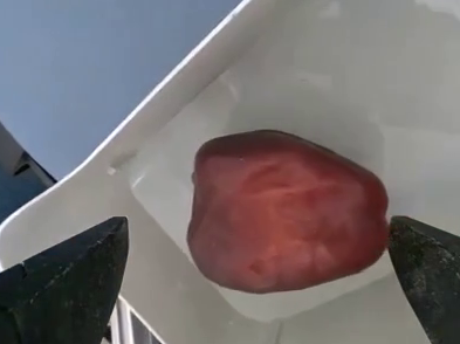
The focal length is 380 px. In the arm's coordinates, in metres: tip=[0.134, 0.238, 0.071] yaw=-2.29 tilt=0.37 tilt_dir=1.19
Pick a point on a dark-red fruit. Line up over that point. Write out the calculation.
Dark-red fruit: at (287, 225)
Where the gripper would land: (269, 203)
Gap right in the picture: about 0.007 m
Gap up in the picture: about -0.006 m
Picture right, in the arm's axes = (cos(yaw), sin(yaw)) = (cos(-2.29), sin(-2.29)) = (-0.659, -0.752)
Picture up, in the arm's axes = (-sin(yaw), cos(yaw)) = (0.752, -0.659)
Move = gap right * picture right + gap up * picture up = 0.007 * (-0.659, -0.752) + (-0.006) * (0.752, -0.659) = (-0.009, -0.001) m
Goal = tip + move = (0.134, 0.238) + (-0.009, -0.001) = (0.125, 0.237) m
Length of the move = sqrt((-0.009)^2 + (-0.001)^2) = 0.009 m
Lined up before the move (within 0.02 m)? 0.009 < 0.02, so yes
